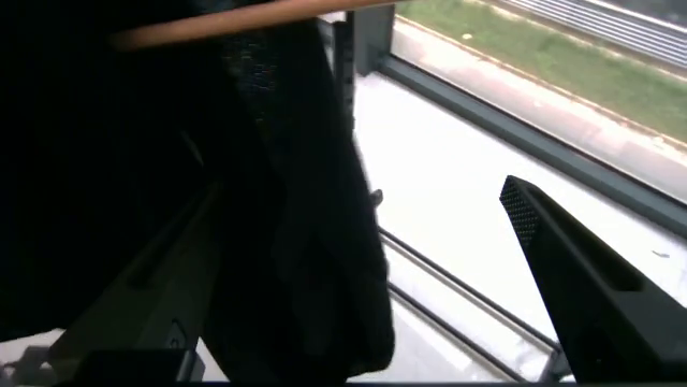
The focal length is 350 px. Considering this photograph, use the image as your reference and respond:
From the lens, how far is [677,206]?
84.6 centimetres

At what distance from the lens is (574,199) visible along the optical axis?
0.945m
